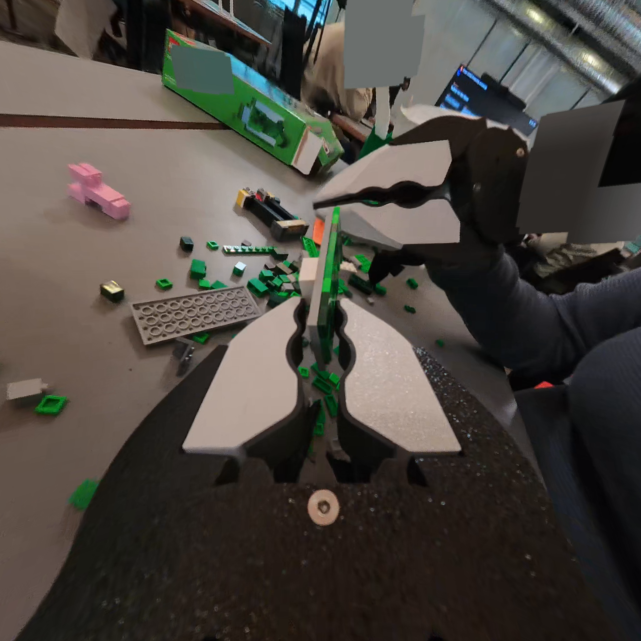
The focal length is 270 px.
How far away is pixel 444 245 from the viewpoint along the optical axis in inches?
6.63

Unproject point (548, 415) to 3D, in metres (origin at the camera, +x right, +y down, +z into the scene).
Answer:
(0.253, 0.105, 0.299)

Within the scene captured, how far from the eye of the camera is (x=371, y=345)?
0.096 meters

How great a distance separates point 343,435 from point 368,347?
3.1 cm

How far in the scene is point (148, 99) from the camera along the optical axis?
410 millimetres

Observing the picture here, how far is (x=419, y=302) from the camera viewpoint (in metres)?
0.394

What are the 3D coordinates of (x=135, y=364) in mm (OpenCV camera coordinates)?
(-106, 25, 154)

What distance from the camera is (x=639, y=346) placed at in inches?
9.13

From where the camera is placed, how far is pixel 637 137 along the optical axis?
0.115 m

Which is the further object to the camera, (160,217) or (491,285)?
(491,285)

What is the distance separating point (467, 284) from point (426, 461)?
0.853ft

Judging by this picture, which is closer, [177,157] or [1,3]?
[177,157]

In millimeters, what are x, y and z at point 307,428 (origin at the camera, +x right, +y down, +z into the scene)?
(-8, 71, 177)

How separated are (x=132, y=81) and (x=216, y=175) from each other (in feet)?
0.852

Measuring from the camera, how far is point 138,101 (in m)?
0.390

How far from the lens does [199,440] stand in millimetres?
65

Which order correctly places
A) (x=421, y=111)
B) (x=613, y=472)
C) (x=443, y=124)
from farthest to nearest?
(x=421, y=111), (x=613, y=472), (x=443, y=124)

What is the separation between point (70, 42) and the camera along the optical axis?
174.4cm

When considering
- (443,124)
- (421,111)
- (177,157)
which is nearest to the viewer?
(443,124)

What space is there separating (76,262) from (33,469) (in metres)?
0.129

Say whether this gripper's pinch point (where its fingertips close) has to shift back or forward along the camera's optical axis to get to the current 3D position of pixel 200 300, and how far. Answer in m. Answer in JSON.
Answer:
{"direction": "forward", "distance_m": 0.052}

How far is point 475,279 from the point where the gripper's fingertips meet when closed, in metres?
0.202

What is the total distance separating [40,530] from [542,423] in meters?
0.404

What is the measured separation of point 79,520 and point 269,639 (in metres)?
0.118

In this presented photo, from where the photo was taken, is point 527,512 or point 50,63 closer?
point 527,512

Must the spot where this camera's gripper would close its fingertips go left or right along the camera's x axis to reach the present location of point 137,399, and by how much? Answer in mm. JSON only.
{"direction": "left", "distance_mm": 98}

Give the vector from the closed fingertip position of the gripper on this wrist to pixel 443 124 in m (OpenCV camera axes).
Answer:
(0.075, -0.110, 0.020)
